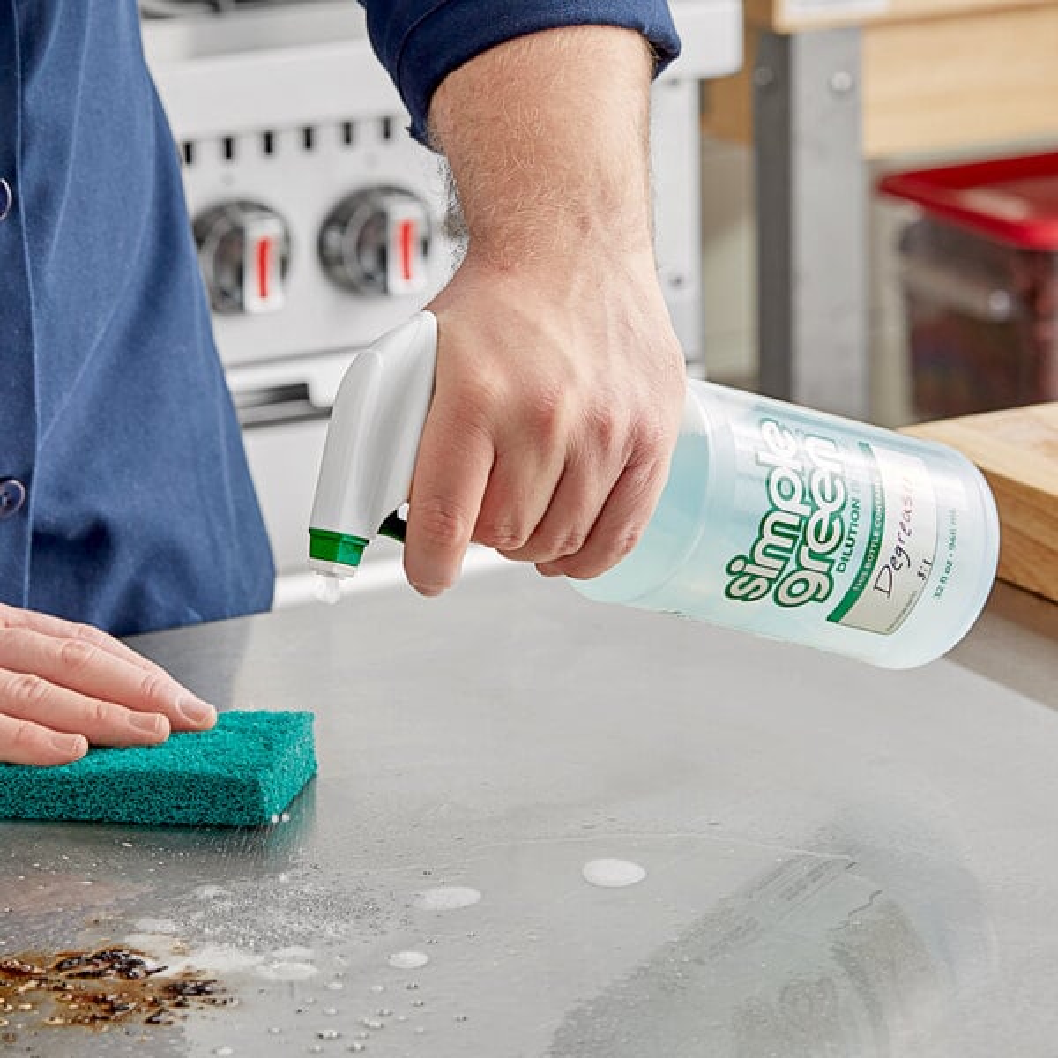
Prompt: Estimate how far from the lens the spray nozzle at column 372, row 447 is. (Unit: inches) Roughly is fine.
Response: I'd say 48 inches.

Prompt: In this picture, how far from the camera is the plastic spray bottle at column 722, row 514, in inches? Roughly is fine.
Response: I'd say 53 inches.

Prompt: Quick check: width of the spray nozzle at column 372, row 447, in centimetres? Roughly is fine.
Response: About 3 centimetres across.

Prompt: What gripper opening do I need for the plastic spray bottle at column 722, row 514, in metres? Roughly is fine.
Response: 0.09 metres or so.

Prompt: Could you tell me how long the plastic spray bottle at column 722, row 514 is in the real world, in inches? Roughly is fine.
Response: It measures roughly 11 inches.

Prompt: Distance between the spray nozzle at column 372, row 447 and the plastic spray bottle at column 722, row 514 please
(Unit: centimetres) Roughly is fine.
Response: Just about 18 centimetres.

